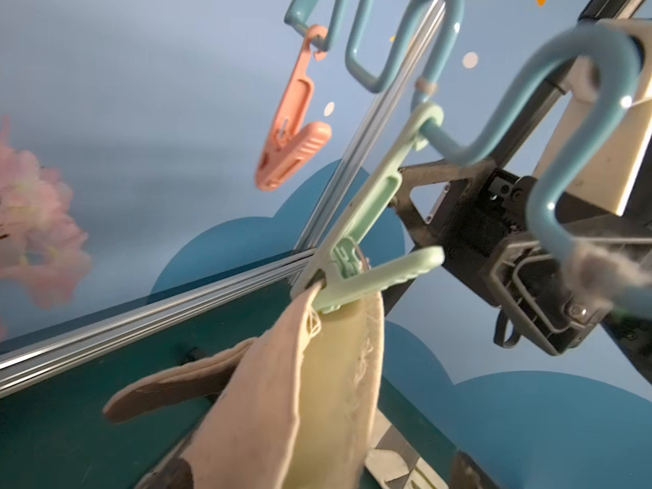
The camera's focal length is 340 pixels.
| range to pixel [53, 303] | 23.1 cm |
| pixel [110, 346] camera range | 46.2 cm |
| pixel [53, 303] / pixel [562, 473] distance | 92.9 cm |
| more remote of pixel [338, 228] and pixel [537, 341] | Pixel [537, 341] |
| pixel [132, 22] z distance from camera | 28.0 cm |
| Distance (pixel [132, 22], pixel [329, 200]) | 57.5 cm |
